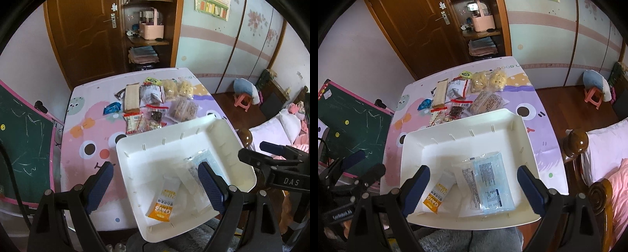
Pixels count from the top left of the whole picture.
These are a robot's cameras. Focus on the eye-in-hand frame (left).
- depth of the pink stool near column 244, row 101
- 140 centimeters.
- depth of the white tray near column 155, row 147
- 36 centimeters.
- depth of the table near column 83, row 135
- 37 centimeters.
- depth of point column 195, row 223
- 19 centimeters.
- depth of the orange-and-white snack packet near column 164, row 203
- 26 centimeters.
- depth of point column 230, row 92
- 162 centimeters.
